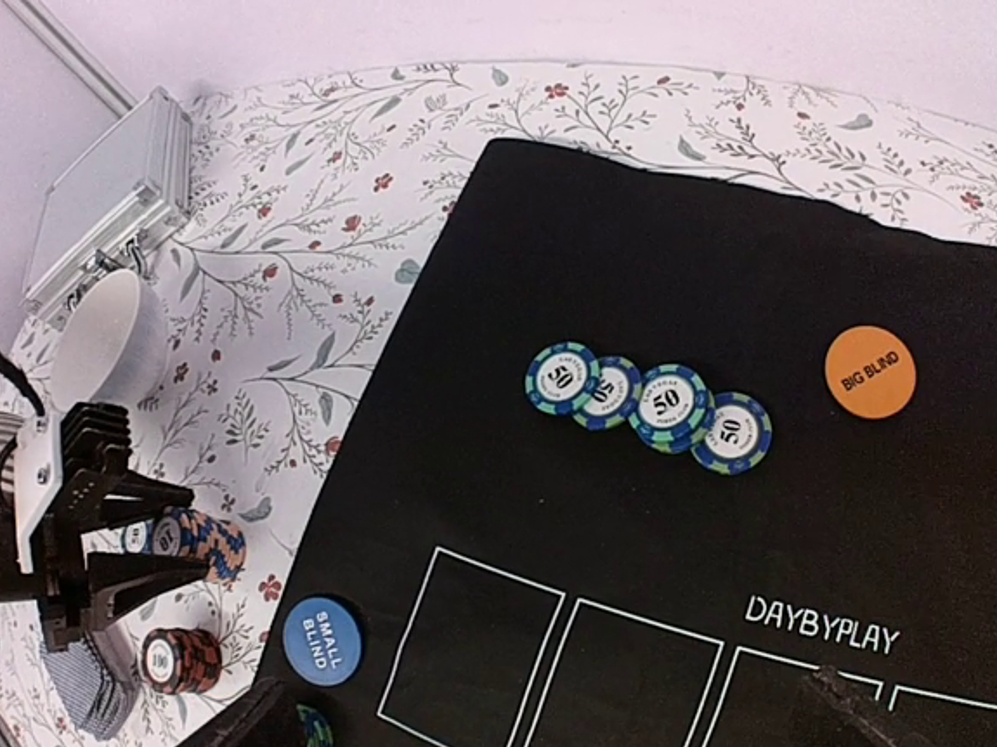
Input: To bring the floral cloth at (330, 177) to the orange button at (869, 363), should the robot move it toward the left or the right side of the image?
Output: right
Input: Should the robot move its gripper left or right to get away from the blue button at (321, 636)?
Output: right
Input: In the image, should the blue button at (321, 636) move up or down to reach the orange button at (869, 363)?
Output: up
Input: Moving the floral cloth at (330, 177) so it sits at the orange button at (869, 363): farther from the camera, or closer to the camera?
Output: closer
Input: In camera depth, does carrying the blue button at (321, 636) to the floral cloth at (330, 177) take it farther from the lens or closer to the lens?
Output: farther
